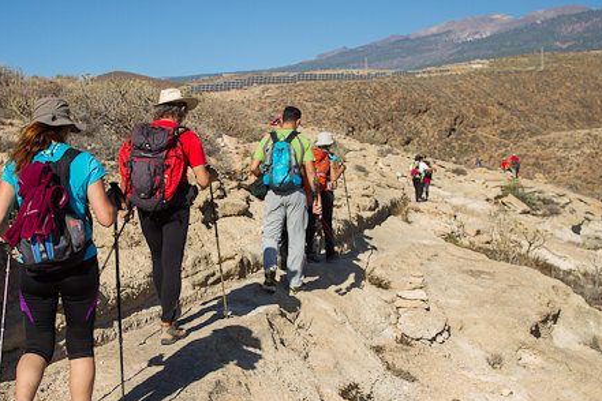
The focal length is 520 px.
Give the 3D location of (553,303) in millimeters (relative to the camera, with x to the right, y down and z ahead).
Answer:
(3588, 1478, 7576)

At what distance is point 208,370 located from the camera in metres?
3.91

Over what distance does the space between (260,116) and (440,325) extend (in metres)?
15.2

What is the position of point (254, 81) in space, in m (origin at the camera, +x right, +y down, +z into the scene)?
(-4.58, -11.60, 51.28)

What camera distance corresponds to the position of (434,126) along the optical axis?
51202mm

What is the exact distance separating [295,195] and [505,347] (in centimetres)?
333

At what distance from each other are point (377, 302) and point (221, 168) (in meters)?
3.44

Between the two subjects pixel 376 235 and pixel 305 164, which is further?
pixel 376 235

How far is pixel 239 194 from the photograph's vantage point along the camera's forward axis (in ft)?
27.2

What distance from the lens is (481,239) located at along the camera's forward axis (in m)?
12.2

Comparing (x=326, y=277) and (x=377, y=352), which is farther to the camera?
(x=326, y=277)

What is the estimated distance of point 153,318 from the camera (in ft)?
17.7

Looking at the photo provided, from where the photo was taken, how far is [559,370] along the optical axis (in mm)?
6162

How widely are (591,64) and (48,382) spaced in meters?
83.9

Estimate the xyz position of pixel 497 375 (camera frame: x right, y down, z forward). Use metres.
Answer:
(2.23, 2.00, 5.97)

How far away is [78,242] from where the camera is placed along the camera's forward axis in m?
2.62

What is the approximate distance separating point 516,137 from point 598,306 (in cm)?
4684

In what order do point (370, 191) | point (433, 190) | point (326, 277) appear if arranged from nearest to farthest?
point (326, 277) → point (370, 191) → point (433, 190)

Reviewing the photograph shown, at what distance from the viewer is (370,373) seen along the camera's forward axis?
5.22m

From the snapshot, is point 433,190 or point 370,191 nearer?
point 370,191

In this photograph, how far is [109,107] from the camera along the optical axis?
31.0 ft

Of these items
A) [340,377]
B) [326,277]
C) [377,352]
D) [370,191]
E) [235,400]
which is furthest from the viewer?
[370,191]

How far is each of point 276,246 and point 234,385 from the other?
2.00 meters
